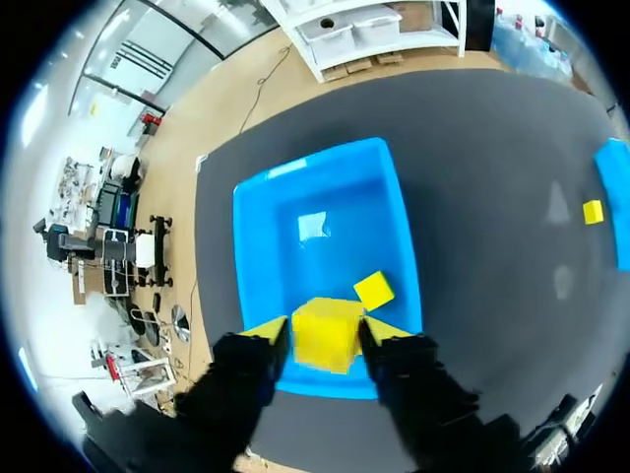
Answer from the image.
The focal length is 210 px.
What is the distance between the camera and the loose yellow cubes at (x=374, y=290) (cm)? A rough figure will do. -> approximately 20 centimeters
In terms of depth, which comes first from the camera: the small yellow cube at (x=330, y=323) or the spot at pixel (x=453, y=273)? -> the small yellow cube at (x=330, y=323)
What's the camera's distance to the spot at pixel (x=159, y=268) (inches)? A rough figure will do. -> approximately 57 inches
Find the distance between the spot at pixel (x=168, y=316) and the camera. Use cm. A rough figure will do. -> approximately 153 centimeters
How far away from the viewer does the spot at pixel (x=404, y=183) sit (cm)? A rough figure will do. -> approximately 22 centimeters
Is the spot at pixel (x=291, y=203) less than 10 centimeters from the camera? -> no
